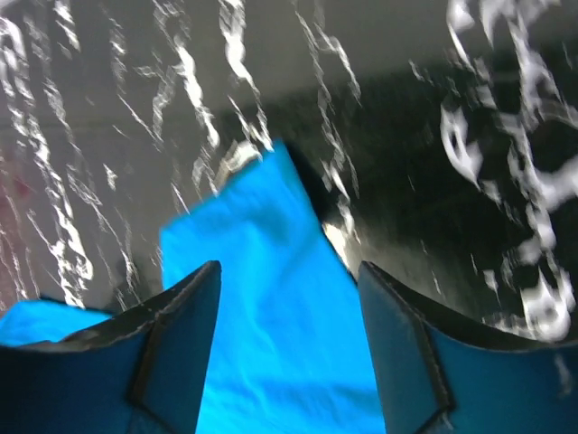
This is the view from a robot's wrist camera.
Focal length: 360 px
(1) Report the depth value at point (x=265, y=259). I need it in mm. A rough figure will do. Leave out the unit.
Solution: 189
(2) Work out which of point (x=144, y=351) and point (x=405, y=78) is closer to the camera.
Solution: point (x=144, y=351)
(3) Okay, point (x=560, y=36) versus point (x=65, y=96): which one's closer to the camera?
Solution: point (x=560, y=36)
(4) Report the depth value at point (x=338, y=89). I need it in mm. A rough figure will do. Leave out the unit.
Solution: 158
(5) From this vantage point, how far off is point (x=543, y=114), in mm? A rough figure will do. Leave out the unit.
Solution: 126
(6) Can you estimate how far point (x=560, y=36) is from point (x=144, y=351), in mm? A rough figure will do. Leave out the unit.
Solution: 157
(7) Say how far point (x=543, y=114) is from point (x=405, y=78). I need it in mm. A rough figure will do. Leave out the unit.
Solution: 52
